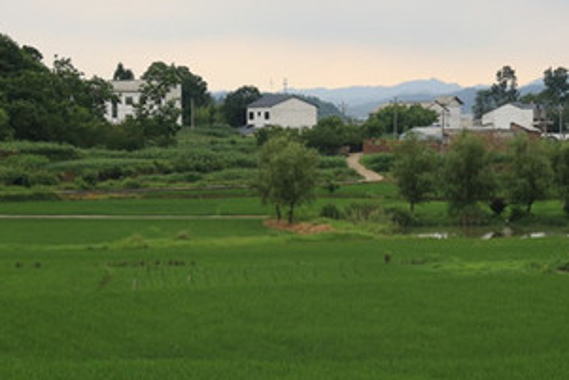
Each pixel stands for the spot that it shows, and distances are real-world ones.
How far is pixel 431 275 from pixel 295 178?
21.7m

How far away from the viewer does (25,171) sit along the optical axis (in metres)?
69.5

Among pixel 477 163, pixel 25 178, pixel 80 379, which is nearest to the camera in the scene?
pixel 80 379

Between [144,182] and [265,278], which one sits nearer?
[265,278]

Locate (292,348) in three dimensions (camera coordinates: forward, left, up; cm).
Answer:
(1732, -20, -356)

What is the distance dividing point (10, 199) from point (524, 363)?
176 ft

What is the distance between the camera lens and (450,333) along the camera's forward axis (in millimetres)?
18354

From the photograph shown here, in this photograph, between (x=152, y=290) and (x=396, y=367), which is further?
(x=152, y=290)

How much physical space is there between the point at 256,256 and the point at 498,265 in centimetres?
1052

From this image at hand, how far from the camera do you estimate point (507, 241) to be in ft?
128

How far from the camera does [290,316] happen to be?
67.7 feet

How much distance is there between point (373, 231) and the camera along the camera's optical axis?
148ft

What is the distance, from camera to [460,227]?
169ft

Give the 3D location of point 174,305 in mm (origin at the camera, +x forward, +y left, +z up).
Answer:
(22498, 3094, -3308)

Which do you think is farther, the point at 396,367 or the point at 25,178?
the point at 25,178

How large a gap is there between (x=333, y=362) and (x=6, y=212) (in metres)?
43.2

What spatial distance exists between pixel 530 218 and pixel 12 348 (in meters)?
42.7

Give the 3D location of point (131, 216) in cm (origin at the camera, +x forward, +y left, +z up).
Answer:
(5174, 992, -174)

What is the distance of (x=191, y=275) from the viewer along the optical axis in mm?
27974

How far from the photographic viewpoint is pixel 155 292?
24.7 metres

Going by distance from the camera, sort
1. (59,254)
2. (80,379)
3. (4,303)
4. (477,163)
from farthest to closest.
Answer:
(477,163) > (59,254) > (4,303) > (80,379)

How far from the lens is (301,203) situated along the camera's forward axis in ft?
163

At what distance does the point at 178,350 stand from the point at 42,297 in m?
8.21
